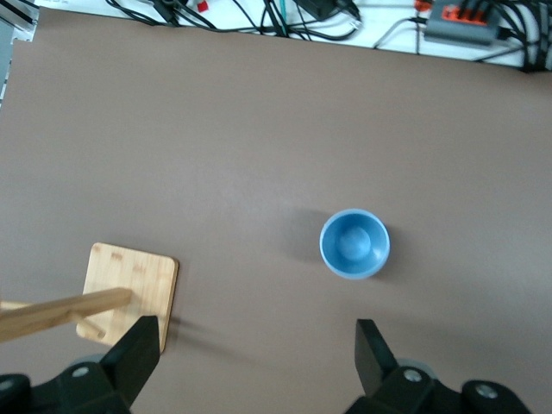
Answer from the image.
**Question:** Is the wooden stand at (130, 292) sitting left or right of the fingertips?
**Answer:** left

**Question:** Going 30 inches along the direction the fingers point: short of the wooden stand at (130, 292) still? Return a boolean.
**Answer:** false

